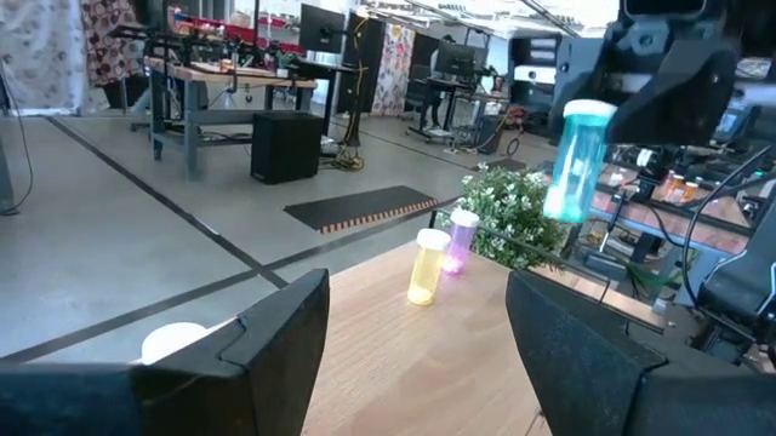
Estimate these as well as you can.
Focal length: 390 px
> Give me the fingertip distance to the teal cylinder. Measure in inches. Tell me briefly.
Approximately 5.0 inches.
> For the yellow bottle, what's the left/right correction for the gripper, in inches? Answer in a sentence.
That's 0.8 inches right.
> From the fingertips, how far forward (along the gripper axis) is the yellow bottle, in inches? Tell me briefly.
About 7.7 inches along the axis.
